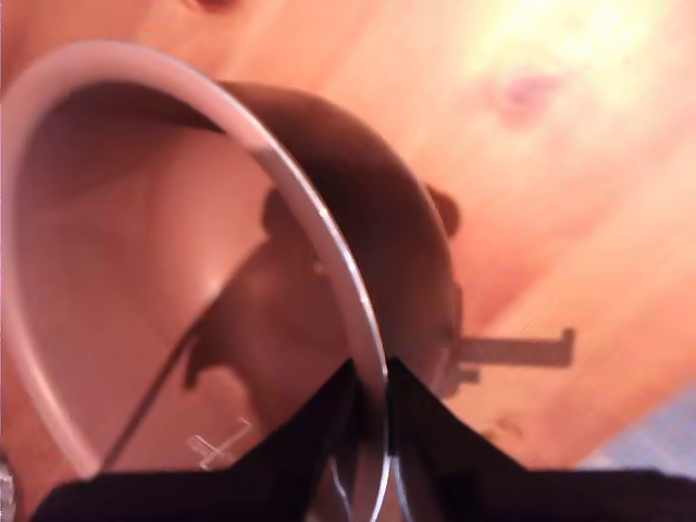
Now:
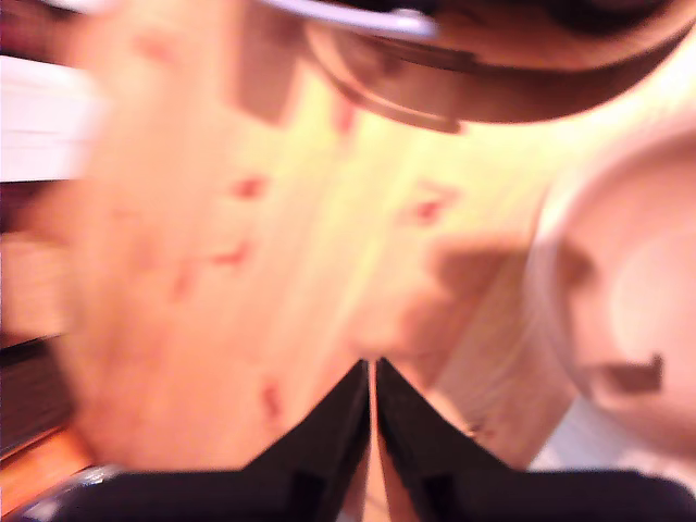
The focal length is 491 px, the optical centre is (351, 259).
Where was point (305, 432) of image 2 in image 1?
on the gripper
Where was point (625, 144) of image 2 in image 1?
out of view
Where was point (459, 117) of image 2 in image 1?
out of view
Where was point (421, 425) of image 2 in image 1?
on the gripper
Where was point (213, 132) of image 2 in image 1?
out of view
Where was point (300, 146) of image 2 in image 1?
out of view
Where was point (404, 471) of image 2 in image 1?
on the gripper
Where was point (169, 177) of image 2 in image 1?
out of view
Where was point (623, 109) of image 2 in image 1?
out of view
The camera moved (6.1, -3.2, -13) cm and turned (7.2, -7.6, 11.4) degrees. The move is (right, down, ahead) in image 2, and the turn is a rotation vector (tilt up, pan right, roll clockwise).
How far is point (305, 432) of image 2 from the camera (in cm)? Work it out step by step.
In image 1: it moves with the camera, so can't triangulate
Depth: about 9.2 cm
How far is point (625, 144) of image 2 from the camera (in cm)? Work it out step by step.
In image 1: out of view, so can't triangulate
Depth: about 28.8 cm
